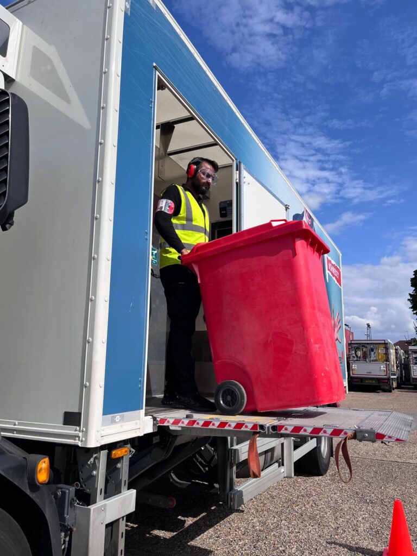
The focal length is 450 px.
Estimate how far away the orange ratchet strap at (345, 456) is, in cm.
210.1
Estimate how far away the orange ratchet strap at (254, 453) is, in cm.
216.5
